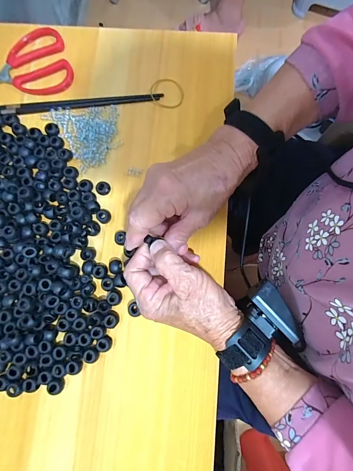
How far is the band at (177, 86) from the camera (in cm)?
38.2
